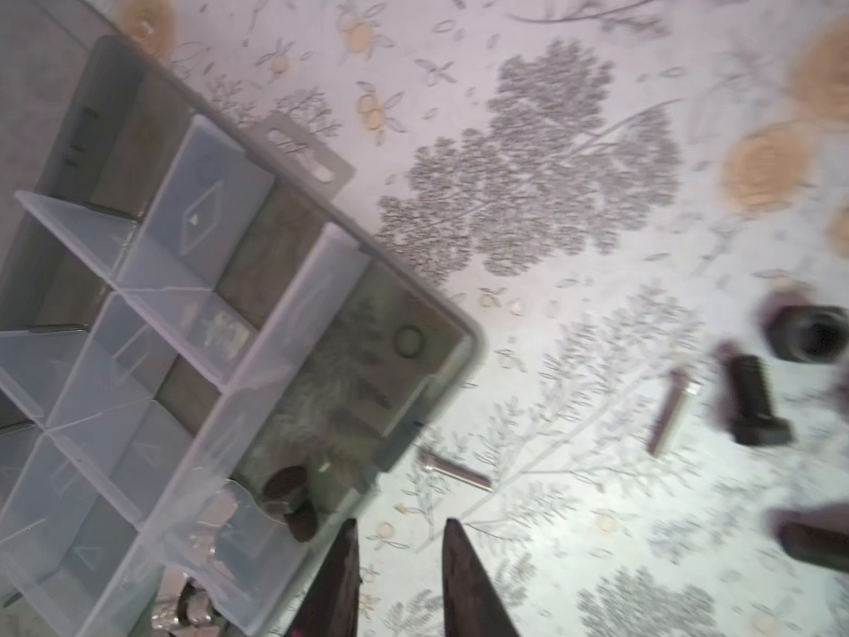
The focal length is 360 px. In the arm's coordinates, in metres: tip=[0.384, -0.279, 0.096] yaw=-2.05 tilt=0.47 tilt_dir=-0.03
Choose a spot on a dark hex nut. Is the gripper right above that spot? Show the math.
Dark hex nut: pixel (808, 335)
Spot straight below the gripper: (442, 430)
Offset right in the image ≈ 0.140 m
Offset up in the image ≈ 0.046 m
Image right, in the arm's axes = (cos(yaw), sin(yaw)) = (cos(-2.05), sin(-2.05)) = (-0.461, -0.887)
Image up, in the arm's axes = (-sin(yaw), cos(yaw)) = (0.887, -0.461)
Move = offset right × image right + offset up × image up = 0.140 × (-0.461, -0.887) + 0.046 × (0.887, -0.461) = (-0.024, -0.145) m
New position = tip + move = (0.384, -0.279) + (-0.024, -0.145) = (0.360, -0.424) m
Length of the move = √((-0.024)² + (-0.145)²) = 0.147 m
Lined up (within 0.02 m)? 0.147 ≥ 0.02, so no
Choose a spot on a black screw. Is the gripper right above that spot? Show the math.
Black screw: pixel (759, 428)
Spot straight below the gripper: (442, 430)
Offset right in the image ≈ 0.125 m
Offset up in the image ≈ 0.012 m
Image right, in the arm's axes = (cos(yaw), sin(yaw)) = (cos(-2.05), sin(-2.05)) = (-0.461, -0.887)
Image up, in the arm's axes = (-sin(yaw), cos(yaw)) = (0.887, -0.461)
Move = offset right × image right + offset up × image up = 0.125 × (-0.461, -0.887) + 0.012 × (0.887, -0.461) = (-0.047, -0.116) m
New position = tip + move = (0.384, -0.279) + (-0.047, -0.116) = (0.337, -0.395) m
Length of the move = √((-0.047)² + (-0.116)²) = 0.125 m
Lined up (within 0.02 m)? 0.125 ≥ 0.02, so no
